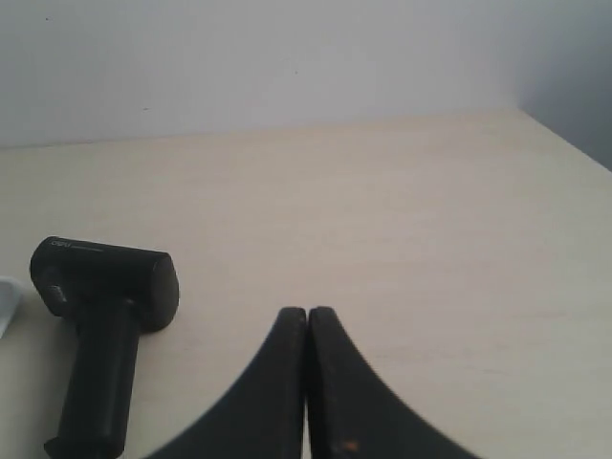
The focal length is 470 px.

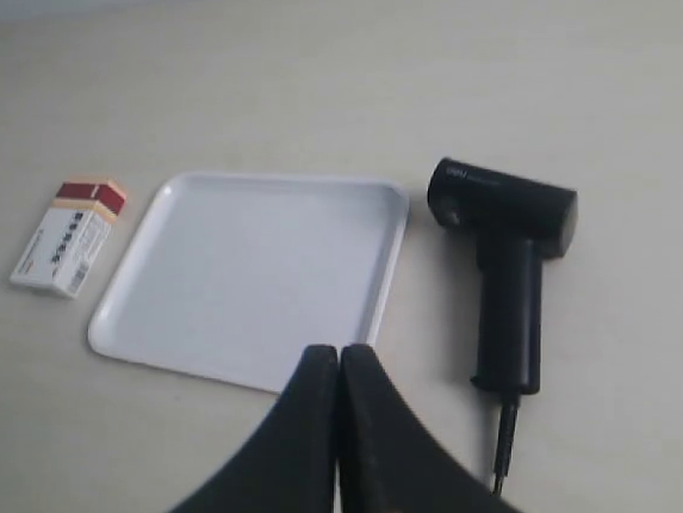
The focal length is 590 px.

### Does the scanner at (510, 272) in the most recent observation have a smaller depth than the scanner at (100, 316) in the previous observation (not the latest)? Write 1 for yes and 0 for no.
0

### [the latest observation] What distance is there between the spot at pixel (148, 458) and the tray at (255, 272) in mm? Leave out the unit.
163

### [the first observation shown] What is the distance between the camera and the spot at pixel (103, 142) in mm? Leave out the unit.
678

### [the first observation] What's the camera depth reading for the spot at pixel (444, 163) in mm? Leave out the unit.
605

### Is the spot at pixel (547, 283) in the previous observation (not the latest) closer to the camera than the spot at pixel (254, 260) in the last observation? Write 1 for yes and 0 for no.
1

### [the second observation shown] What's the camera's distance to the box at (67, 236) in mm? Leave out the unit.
549

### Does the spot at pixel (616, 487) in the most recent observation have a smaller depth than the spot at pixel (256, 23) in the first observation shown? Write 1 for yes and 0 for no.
1

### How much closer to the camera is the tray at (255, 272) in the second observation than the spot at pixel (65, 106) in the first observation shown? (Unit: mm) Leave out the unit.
143

